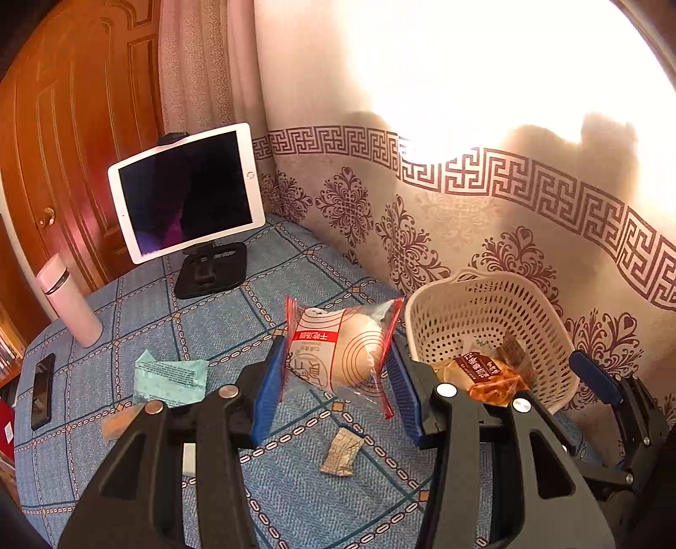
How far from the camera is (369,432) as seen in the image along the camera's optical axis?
216mm

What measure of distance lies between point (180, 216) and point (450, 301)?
387 millimetres

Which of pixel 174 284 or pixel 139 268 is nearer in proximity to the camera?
pixel 174 284

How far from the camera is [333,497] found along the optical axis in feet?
0.54

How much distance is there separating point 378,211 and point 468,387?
26.7 cm

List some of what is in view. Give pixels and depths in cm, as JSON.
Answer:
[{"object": "small foil sachet", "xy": [342, 452], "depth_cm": 19.0}, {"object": "bun pack", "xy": [342, 351], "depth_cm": 10.4}, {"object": "teal packet", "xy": [169, 376], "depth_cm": 23.5}]

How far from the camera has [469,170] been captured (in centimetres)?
20.3

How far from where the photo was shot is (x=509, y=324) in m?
0.26

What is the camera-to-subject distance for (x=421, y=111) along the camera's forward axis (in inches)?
7.65

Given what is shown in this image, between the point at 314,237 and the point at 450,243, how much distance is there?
290 mm

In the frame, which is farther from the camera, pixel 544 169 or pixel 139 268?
pixel 139 268

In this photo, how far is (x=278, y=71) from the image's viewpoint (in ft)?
1.04

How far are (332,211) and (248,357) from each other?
0.29 meters

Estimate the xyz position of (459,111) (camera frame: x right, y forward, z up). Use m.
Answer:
(0.110, 0.178, 0.148)

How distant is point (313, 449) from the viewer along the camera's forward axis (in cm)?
20.6

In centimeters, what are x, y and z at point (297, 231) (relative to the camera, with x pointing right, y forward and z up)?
(-7.8, 51.8, 9.2)

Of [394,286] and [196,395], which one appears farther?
[394,286]

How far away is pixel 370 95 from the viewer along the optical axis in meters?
0.29
